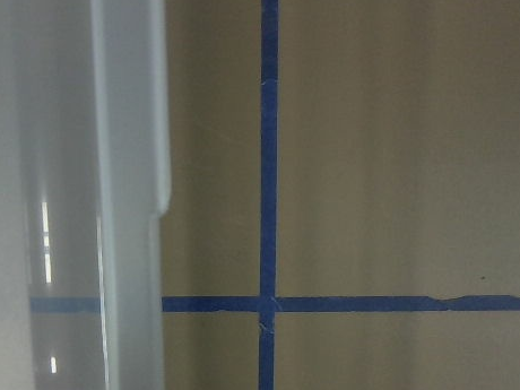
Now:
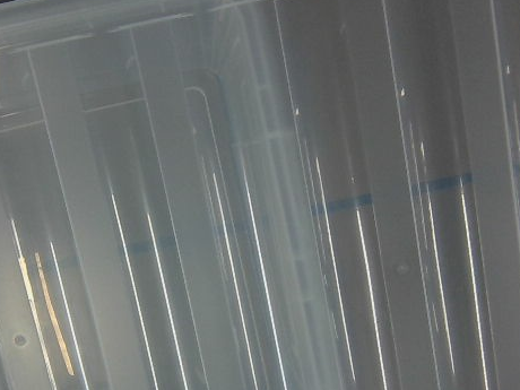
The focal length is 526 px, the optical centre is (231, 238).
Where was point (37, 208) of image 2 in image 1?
out of view
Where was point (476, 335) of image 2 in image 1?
out of view
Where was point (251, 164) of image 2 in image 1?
out of view
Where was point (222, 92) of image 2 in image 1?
out of view
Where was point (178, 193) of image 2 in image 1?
out of view
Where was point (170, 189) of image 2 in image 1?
out of view
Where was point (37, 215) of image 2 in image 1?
out of view
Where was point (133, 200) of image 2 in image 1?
out of view
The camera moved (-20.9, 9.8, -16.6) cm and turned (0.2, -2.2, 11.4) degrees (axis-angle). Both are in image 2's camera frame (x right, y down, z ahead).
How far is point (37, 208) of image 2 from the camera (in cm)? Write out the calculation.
Match in image 1: out of view, so can't triangulate
Depth by eye ~ 49.0 cm
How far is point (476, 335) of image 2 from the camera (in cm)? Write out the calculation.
Match in image 1: out of view, so can't triangulate
Depth by eye ~ 52.1 cm
